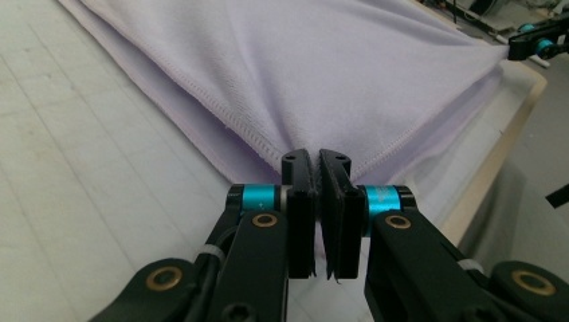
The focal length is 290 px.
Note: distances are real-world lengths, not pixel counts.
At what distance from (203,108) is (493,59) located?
295 mm

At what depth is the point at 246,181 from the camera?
0.131m

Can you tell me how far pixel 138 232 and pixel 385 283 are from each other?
93 millimetres

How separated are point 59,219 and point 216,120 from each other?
0.274ft

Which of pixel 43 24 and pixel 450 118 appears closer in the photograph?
pixel 43 24

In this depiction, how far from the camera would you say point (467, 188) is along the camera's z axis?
0.188m

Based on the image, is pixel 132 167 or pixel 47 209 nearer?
pixel 47 209

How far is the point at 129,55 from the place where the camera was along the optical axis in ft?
0.578

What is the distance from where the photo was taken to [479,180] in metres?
0.197

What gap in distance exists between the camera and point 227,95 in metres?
0.156

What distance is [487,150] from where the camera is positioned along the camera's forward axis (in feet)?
0.734

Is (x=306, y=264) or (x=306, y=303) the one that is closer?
(x=306, y=264)

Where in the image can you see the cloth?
[322,69]

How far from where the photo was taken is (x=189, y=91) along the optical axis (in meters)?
0.158

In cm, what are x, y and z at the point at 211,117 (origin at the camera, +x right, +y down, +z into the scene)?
(-4.1, -2.4, 16.2)

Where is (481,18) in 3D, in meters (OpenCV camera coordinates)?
(1.842, -1.343, 2.712)

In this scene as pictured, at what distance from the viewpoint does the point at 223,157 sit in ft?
0.466

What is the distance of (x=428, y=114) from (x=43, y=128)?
0.227 metres
